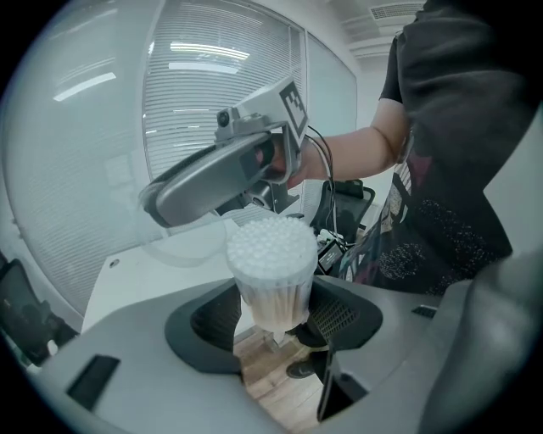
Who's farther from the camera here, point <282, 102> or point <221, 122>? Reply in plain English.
Between point <282, 102> and point <221, 122>, the one lying at greater depth is point <221, 122>.

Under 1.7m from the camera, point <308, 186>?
yes

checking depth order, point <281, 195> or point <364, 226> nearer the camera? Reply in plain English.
Of point <281, 195> and point <364, 226>, the one in front from the camera's view is point <281, 195>.

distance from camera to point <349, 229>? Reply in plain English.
Judging by eye, point <349, 229> is 1.041m from the camera.

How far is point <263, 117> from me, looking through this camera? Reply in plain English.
The picture puts point <263, 117> at a depth of 0.104m.

